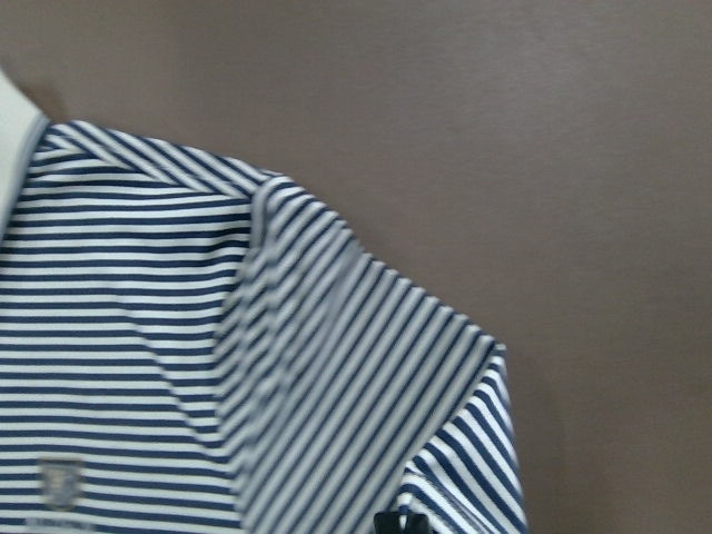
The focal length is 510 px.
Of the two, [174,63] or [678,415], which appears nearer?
[678,415]

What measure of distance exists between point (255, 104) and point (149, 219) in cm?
6.7

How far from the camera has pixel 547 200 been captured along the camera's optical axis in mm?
195

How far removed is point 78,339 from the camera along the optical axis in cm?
22.3

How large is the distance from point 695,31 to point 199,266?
213 millimetres

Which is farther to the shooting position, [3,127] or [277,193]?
[3,127]

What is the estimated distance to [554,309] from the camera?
19.0cm

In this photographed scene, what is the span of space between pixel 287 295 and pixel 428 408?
0.231 feet

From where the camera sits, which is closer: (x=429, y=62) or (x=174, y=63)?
(x=429, y=62)

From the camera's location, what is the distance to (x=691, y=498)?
0.573 ft

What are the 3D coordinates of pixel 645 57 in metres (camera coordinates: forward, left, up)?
(0.193, -0.109, 0.079)

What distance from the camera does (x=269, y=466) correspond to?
0.662ft

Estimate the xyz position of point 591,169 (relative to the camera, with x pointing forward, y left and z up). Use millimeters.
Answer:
(193, -88, 36)

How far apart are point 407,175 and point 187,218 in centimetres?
9.4

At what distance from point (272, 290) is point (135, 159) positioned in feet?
0.278

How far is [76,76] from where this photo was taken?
241 millimetres

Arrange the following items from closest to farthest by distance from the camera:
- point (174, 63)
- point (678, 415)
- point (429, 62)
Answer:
point (678, 415)
point (429, 62)
point (174, 63)

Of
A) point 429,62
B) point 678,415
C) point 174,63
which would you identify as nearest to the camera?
point 678,415

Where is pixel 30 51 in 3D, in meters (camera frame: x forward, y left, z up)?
(0.248, 0.158, 0.104)

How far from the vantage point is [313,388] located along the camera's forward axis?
20.1 cm

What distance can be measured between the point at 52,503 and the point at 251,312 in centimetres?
12.0

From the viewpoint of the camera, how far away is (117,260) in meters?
0.221

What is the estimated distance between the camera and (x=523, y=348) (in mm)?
191
